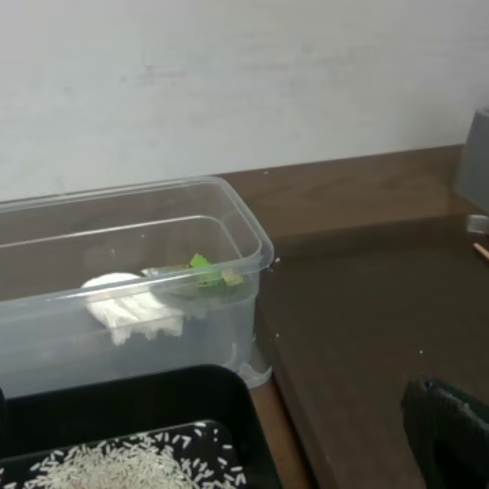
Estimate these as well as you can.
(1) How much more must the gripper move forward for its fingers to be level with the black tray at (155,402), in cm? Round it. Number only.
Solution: 13
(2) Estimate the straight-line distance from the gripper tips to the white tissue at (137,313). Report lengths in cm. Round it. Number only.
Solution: 17
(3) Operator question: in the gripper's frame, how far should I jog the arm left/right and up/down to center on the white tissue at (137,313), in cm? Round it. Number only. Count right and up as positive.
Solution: -4, -8
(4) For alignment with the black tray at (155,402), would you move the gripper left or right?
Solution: left
